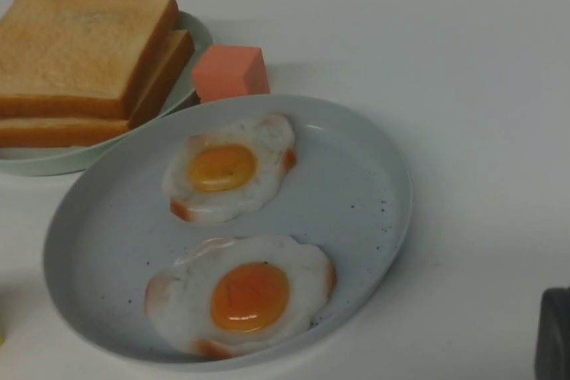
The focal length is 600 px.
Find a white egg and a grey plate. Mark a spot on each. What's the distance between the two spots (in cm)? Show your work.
White egg: at (231, 164), depth ≈ 34.2 cm
Grey plate: at (340, 205), depth ≈ 32.7 cm
Difference across the image ≈ 6.6 cm
Depth difference = 34.2 - 32.7 = 1.5 cm
Straight-line distance = √(difference across the image² + depth difference²) = √(6.6² + 1.5²) = 6.8 cm
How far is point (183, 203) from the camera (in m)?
0.328
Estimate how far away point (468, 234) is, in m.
0.311
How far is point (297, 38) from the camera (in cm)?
46.7
